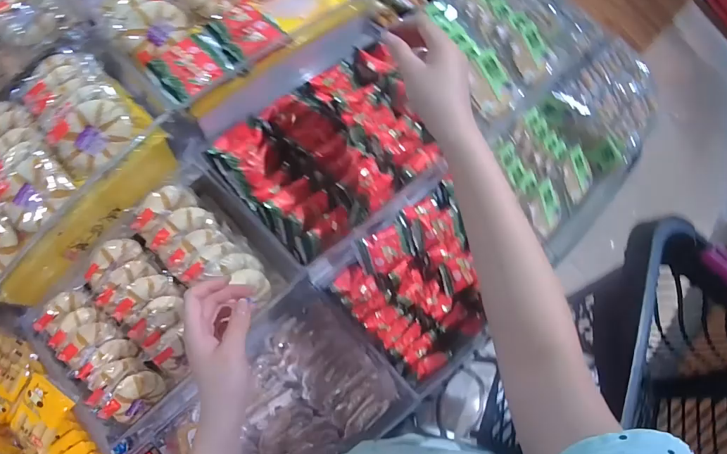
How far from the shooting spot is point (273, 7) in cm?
50.2

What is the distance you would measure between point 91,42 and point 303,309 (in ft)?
1.449

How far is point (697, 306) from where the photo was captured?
507 millimetres

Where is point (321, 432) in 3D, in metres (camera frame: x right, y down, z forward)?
(-0.049, 0.256, 0.499)

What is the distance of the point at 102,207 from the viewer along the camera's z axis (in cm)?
42.9

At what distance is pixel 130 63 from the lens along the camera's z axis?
0.433 metres

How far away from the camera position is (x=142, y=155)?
439mm

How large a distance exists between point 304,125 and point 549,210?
0.430 meters

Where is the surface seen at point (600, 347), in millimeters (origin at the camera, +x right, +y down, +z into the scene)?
(293, 127, 459)

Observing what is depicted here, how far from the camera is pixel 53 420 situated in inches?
13.74

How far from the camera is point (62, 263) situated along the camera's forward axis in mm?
429

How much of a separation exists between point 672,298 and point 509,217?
0.398 metres

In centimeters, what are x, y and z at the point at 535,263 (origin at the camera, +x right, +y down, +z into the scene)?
(14.0, 2.4, 33.4)

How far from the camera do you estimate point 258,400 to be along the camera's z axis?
0.509m

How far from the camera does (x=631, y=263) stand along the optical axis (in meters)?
0.442
